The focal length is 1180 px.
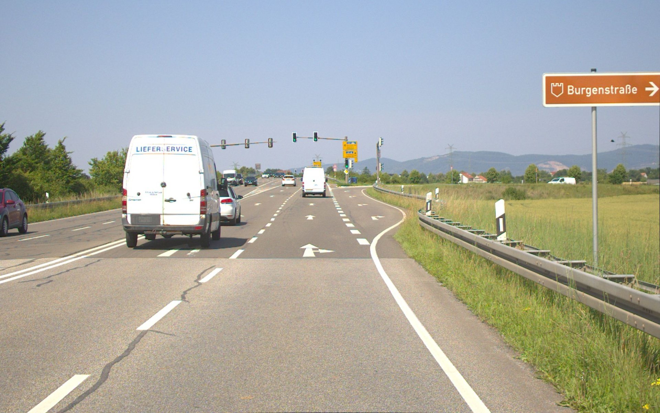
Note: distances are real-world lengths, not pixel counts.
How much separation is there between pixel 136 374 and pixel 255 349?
1850 millimetres

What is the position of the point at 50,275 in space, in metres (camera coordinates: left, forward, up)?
(4.60, 19.57, -1.20)

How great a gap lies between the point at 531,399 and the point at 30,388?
12.4 ft

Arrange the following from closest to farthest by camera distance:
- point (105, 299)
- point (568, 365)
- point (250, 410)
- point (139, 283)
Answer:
point (250, 410) < point (568, 365) < point (105, 299) < point (139, 283)

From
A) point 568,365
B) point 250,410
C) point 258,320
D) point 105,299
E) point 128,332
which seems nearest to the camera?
point 250,410

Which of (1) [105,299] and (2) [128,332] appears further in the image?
(1) [105,299]

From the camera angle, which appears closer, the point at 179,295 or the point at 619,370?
the point at 619,370

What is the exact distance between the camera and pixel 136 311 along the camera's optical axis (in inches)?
560

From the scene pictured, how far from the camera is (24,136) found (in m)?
72.1

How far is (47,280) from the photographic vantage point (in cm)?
1840

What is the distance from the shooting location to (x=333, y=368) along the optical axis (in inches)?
393

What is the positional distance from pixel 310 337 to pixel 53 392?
378 centimetres

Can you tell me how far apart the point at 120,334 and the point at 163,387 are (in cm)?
322

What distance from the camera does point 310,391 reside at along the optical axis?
8.89 m

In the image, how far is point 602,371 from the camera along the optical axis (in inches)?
369

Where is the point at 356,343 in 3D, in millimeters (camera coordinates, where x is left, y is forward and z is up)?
(-281, 11601, -1381)

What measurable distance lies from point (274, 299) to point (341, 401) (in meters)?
7.54

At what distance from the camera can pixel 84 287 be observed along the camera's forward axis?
1743cm

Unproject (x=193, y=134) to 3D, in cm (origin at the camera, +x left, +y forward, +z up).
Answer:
(302, 2643, 151)

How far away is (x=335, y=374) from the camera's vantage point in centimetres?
966

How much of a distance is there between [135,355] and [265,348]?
4.03ft

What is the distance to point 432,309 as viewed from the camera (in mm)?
14682

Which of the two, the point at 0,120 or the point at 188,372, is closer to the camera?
the point at 188,372
